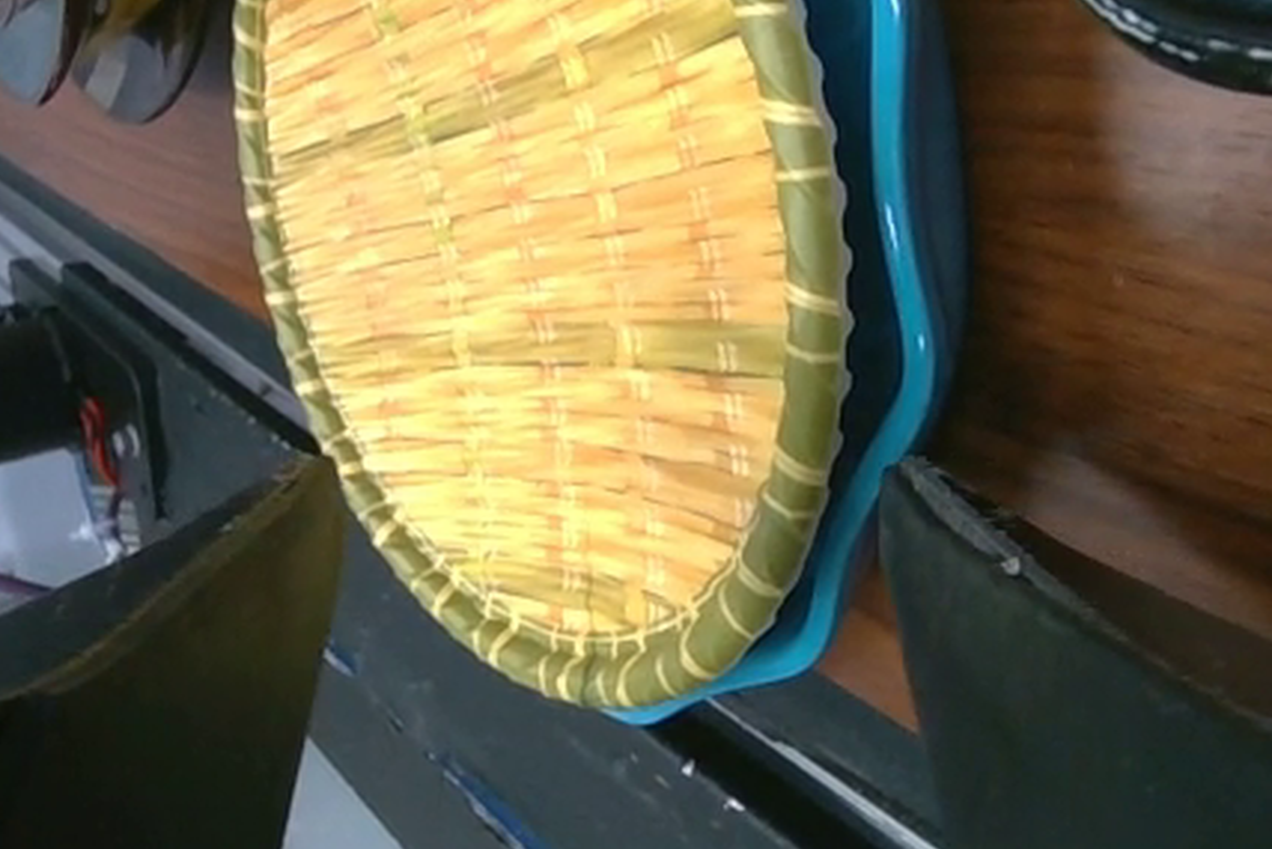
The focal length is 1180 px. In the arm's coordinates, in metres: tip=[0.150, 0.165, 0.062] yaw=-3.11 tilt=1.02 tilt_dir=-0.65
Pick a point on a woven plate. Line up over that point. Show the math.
Woven plate: pixel (543, 183)
Going straight down, the gripper lands at: (753, 429)
Gap right in the picture ≈ -0.061 m
Gap up in the picture ≈ 0.025 m
Picture right, in the arm's axes = (cos(yaw), sin(yaw)) = (cos(-3.11), sin(-3.11)) = (-1.000, -0.032)
Picture up, in the arm's axes = (-sin(yaw), cos(yaw)) = (0.032, -1.000)
Move = gap right × picture right + gap up × picture up = -0.061 × (-1.000, -0.032) + 0.025 × (0.032, -1.000) = (0.062, -0.023) m
Target = tip + move = (0.150, 0.165) + (0.062, -0.023) = (0.212, 0.142) m
Distance to move = √(0.062² + (-0.023)²) = 0.066 m
Lined up already (within 0.02 m)? 0.066 ≥ 0.02, so no
